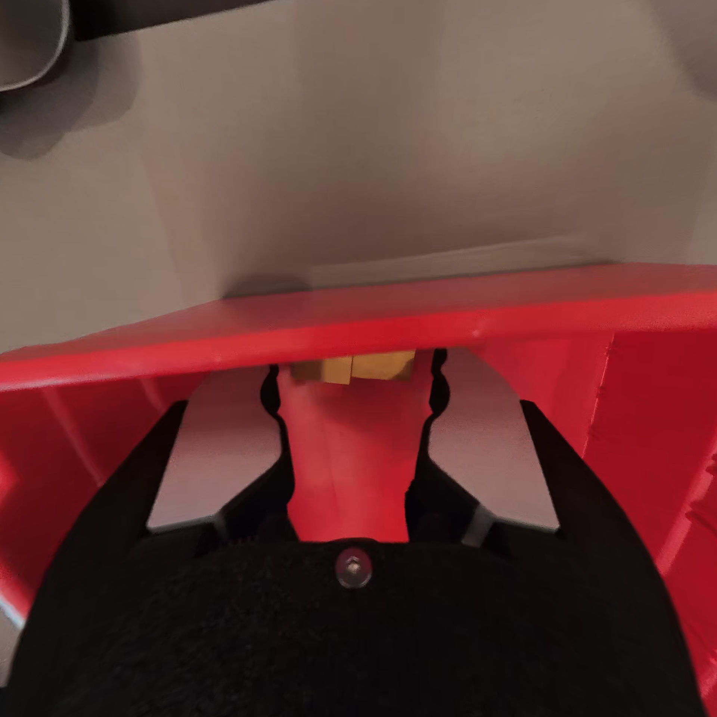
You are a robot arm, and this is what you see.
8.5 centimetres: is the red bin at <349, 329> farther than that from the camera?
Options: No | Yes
No
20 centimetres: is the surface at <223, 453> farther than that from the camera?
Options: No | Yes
No
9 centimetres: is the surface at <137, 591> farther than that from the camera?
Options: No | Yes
No
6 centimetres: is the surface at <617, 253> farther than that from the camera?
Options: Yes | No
Yes
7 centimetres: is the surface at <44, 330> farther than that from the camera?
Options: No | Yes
Yes
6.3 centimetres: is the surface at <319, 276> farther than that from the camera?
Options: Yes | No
Yes
